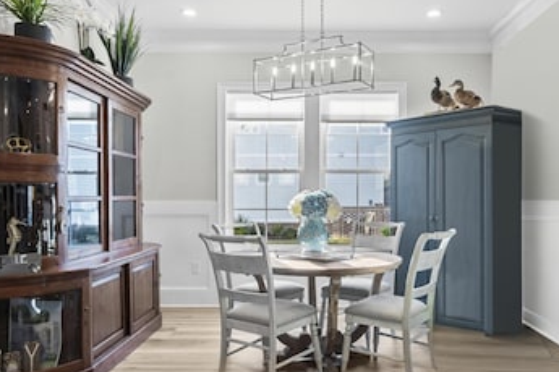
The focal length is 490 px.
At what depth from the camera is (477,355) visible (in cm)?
333

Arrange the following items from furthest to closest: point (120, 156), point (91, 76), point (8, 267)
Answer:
point (120, 156) → point (91, 76) → point (8, 267)

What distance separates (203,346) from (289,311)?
1151 millimetres

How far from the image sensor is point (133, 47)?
387 cm

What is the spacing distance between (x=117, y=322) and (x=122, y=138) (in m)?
1.37

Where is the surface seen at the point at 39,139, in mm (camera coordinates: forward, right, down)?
(2881, -1332, -256)

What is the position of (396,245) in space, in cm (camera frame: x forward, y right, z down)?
(359, 88, 44)

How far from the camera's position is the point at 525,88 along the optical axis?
4078mm

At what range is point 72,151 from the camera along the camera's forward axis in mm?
3149

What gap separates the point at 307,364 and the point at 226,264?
0.97 metres

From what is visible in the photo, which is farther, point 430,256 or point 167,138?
point 167,138

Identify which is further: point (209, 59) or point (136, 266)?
point (209, 59)

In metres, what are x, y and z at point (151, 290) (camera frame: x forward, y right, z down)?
(4.13, -1.04, 0.86)

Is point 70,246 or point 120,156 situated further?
point 120,156

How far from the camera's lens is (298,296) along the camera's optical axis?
3569 mm

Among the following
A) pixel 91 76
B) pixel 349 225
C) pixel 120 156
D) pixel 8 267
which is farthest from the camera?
pixel 349 225

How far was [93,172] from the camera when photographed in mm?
3391

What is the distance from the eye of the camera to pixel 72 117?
10.3ft

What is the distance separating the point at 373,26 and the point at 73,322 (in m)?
3.59

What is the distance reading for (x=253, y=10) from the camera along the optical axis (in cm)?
435

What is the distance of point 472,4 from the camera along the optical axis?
4.11 m

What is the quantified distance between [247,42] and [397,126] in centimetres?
172

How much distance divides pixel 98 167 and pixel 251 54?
7.14ft
